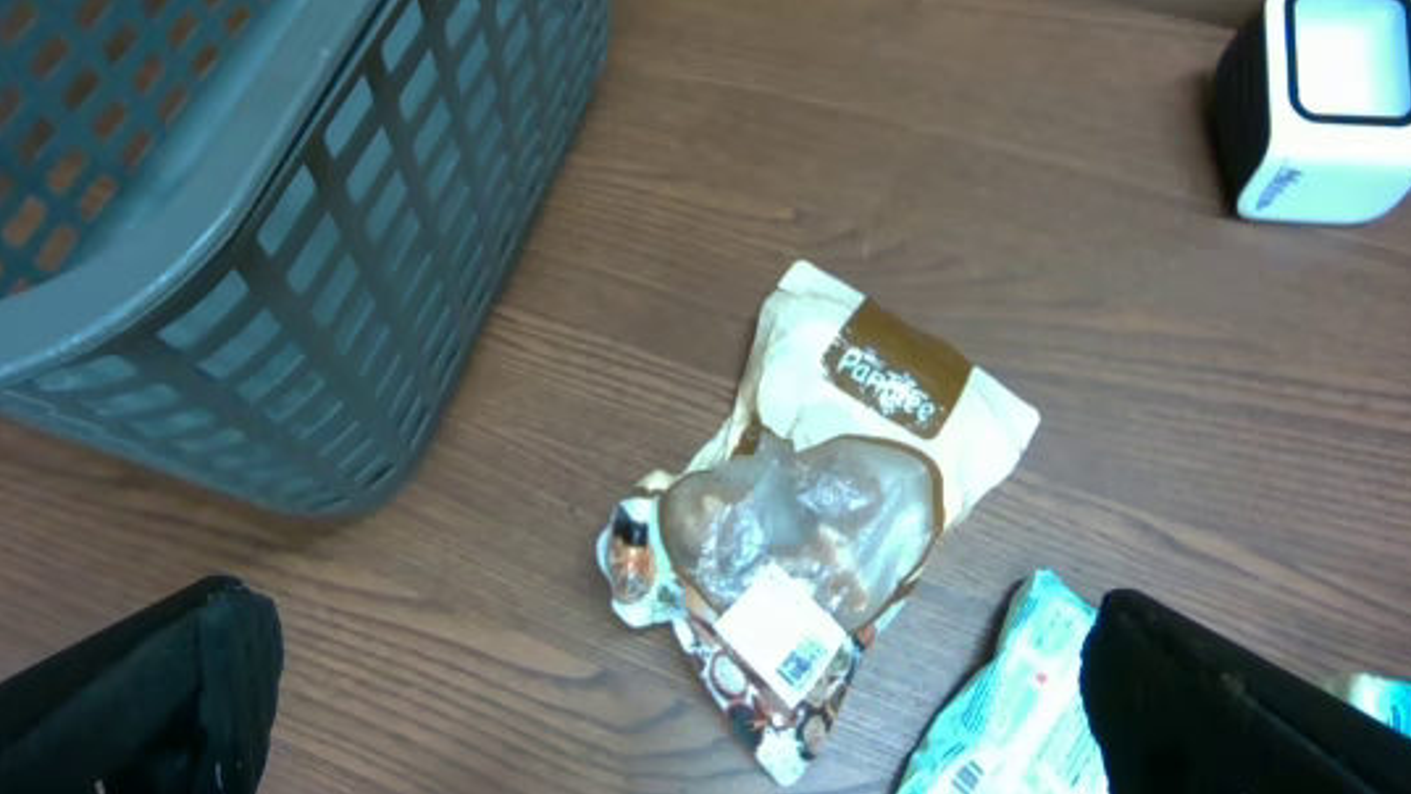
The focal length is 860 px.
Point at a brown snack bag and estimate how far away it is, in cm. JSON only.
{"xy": [760, 548], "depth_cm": 38.8}
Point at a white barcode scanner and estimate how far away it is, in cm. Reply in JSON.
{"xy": [1320, 82], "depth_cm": 47.3}
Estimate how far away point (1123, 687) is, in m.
0.088
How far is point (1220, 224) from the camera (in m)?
0.514
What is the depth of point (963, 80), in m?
0.571
